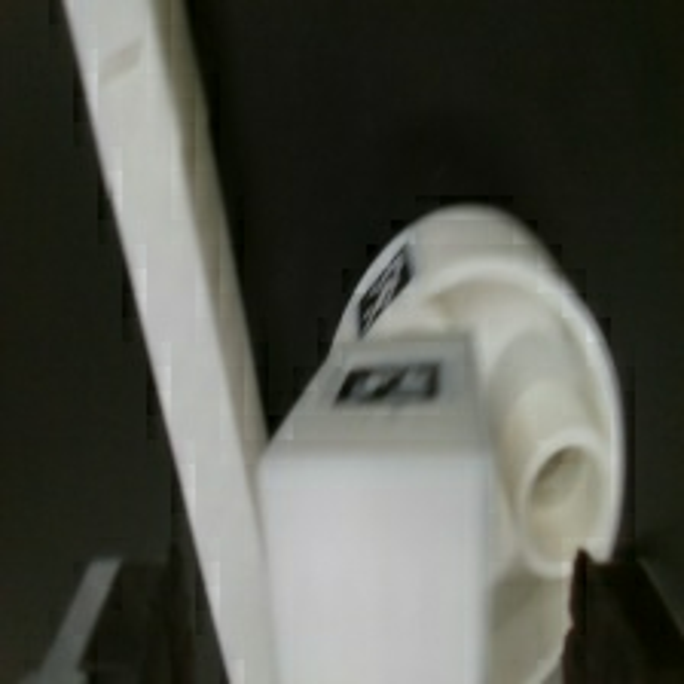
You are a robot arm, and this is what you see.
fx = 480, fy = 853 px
nearer to lens (the surface at (x=190, y=178) / the surface at (x=68, y=172)) ... the surface at (x=190, y=178)
the surface at (x=642, y=352) or the surface at (x=480, y=465) in front ... the surface at (x=480, y=465)
estimated 3D distance, the surface at (x=520, y=447) to the surface at (x=499, y=203) ... 5cm
viewer distance to the surface at (x=587, y=184) ... 16cm
depth of the surface at (x=499, y=203) ... 17cm
Distance (the surface at (x=68, y=172), the surface at (x=642, y=352)) ... 20cm
the surface at (x=520, y=447) depth ... 16cm
